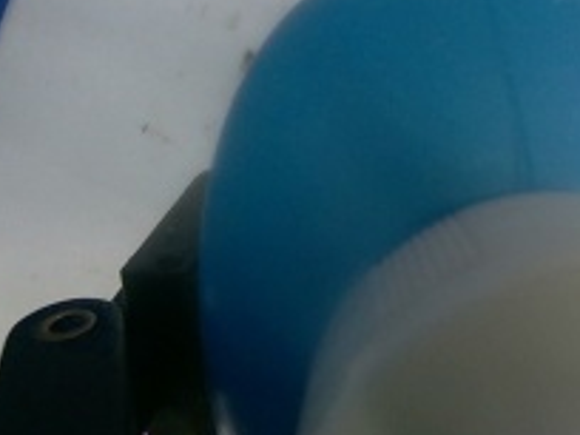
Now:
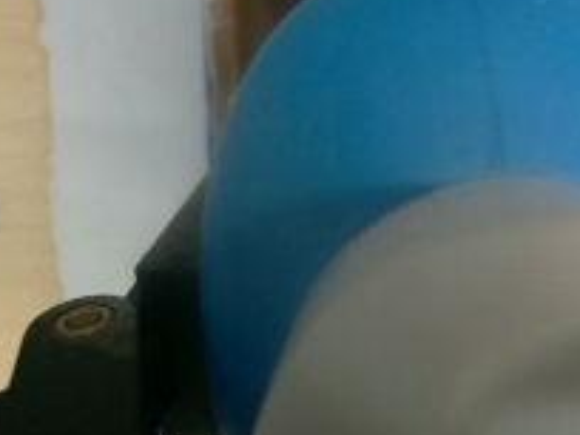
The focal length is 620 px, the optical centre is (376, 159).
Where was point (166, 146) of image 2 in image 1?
out of view
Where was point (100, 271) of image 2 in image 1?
out of view
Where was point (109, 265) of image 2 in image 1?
out of view
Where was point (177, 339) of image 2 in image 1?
on the gripper
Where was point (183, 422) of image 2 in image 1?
on the gripper
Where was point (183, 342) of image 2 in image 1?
on the gripper
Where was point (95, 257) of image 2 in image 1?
out of view
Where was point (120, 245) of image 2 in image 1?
out of view
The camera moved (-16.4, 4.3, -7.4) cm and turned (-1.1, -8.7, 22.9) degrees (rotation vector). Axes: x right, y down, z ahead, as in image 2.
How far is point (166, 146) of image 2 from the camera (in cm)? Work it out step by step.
In image 1: out of view, so can't triangulate
Estimated depth ~ 31.2 cm
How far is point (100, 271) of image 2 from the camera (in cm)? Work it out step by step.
In image 1: out of view, so can't triangulate
Estimated depth ~ 32.8 cm
